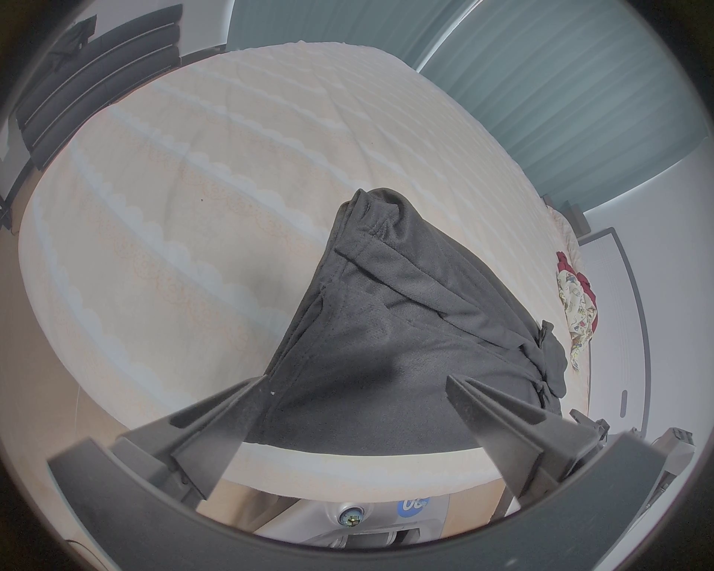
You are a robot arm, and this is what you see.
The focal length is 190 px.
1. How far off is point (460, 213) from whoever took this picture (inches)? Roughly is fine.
Depth: 10 in.
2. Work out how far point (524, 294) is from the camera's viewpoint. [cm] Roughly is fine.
The depth is 31 cm.
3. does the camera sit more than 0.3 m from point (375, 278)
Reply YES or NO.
NO
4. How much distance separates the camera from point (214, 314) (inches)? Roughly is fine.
4 in from the camera.
